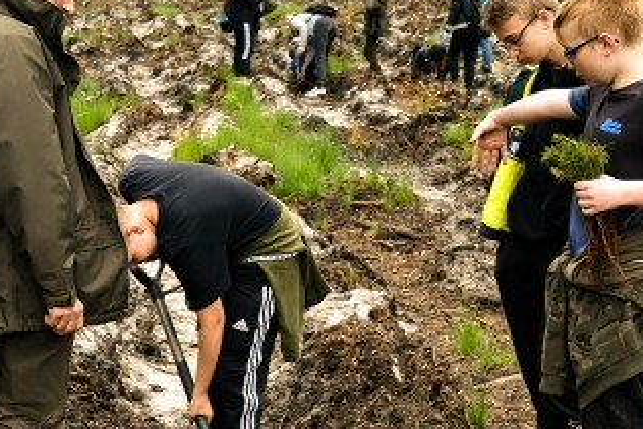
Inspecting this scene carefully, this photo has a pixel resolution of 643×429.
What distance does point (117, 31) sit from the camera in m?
26.9

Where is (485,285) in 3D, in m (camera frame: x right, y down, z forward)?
(1.24, 0.54, 8.09)

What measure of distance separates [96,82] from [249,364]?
1491cm

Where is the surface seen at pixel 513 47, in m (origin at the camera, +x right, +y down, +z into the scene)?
(0.71, -0.61, 3.98)

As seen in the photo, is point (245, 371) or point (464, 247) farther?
point (464, 247)

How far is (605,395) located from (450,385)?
99.6 inches

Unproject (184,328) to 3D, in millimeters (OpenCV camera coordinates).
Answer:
(-955, 792, 7292)

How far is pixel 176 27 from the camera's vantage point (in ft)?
90.8

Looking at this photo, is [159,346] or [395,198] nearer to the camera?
[159,346]

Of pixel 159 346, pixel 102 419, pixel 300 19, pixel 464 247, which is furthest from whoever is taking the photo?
pixel 300 19

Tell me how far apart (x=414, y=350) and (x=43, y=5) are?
369 cm

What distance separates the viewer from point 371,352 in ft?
19.9

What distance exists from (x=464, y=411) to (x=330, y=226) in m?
4.55

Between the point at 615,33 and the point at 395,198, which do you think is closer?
the point at 615,33

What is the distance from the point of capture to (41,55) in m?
3.30

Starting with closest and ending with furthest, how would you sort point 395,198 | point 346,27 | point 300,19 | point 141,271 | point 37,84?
point 37,84 → point 141,271 → point 395,198 → point 300,19 → point 346,27

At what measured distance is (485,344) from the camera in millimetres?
6571

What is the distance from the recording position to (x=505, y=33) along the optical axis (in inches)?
155

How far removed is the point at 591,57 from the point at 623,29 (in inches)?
4.9

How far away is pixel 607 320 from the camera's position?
11.0 feet

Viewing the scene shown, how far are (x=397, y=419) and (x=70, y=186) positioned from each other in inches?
96.4

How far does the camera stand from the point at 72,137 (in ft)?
11.5

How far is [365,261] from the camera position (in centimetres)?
882
